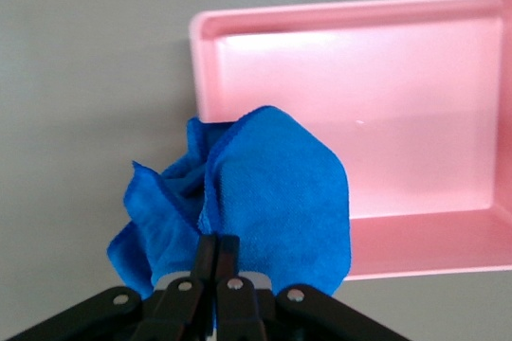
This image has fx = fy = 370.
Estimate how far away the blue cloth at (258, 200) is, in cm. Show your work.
Physical size ≈ 10.0 cm
Edges: (124, 204), (347, 199)
Size in pixels = √((347 - 124)² + (204 - 199)²) = 223 px
Depth = focal length · physical size / size in pixels = 370 · 10.0 / 223 = 16.6 cm
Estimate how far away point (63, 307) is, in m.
0.441
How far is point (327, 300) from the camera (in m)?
0.107
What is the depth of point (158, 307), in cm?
10.5
